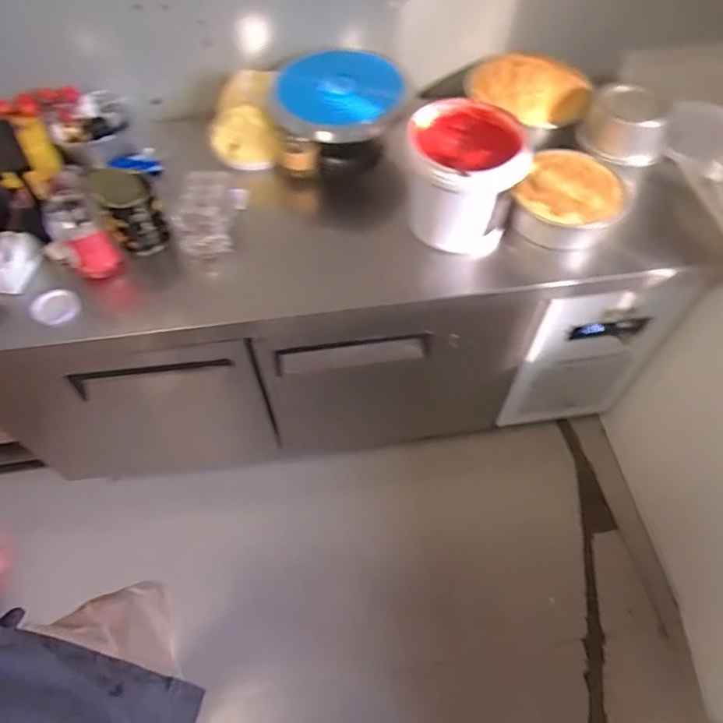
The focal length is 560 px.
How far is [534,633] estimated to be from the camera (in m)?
1.457

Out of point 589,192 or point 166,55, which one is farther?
point 166,55

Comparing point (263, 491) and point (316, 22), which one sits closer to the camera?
point (316, 22)

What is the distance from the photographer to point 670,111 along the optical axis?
3.438 feet

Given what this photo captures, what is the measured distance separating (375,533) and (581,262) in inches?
39.34

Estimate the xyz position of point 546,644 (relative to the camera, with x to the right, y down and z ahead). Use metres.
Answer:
(0.474, 0.726, 1.433)

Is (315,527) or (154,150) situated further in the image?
(315,527)

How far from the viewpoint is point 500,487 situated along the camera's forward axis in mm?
1675

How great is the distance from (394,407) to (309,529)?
0.538 metres

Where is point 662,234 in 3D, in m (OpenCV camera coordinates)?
(0.617, -0.260, 1.146)

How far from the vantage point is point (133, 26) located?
1.134 meters

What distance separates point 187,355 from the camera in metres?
1.041

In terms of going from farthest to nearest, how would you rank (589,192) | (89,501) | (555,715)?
1. (89,501)
2. (555,715)
3. (589,192)

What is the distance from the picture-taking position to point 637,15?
66.57 inches

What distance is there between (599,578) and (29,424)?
1.445m

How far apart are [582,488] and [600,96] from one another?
3.380 feet

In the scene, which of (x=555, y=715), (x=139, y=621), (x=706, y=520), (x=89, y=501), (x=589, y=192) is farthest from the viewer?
(x=89, y=501)

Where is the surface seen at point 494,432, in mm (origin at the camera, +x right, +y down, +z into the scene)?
(409, 219, 1720)

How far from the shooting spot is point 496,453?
1.698 m

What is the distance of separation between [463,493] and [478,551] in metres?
0.173

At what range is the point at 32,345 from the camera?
947 mm

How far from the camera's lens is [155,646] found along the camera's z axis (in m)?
0.681

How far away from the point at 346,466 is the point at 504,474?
480 millimetres
